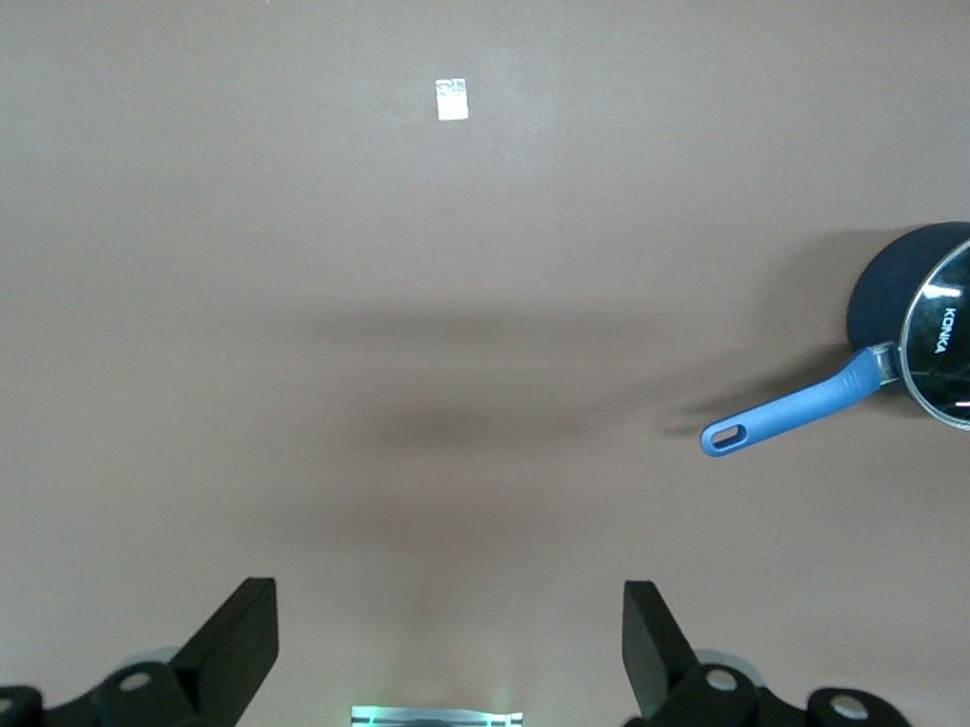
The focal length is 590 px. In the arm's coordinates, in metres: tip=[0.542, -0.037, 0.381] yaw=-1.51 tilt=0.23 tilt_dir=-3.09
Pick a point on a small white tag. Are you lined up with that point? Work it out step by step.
Small white tag: pixel (452, 97)
Where the gripper would land: (477, 306)
Error right in the picture ≈ -0.016 m
Error up in the picture ≈ 0.173 m
Picture right, in the arm's axes = (cos(yaw), sin(yaw)) = (cos(-1.51), sin(-1.51)) = (0.061, -0.998)
Picture up, in the arm's axes = (-sin(yaw), cos(yaw)) = (0.998, 0.061)
Move = error right × picture right + error up × picture up = -0.016 × (0.061, -0.998) + 0.173 × (0.998, 0.061) = (0.172, 0.027) m
New position = tip + move = (0.542, -0.037) + (0.172, 0.027) = (0.714, -0.010) m
Distance to move = √(0.172² + 0.027²) = 0.174 m
Lined up (within 0.02 m)? 0.174 ≥ 0.02, so no
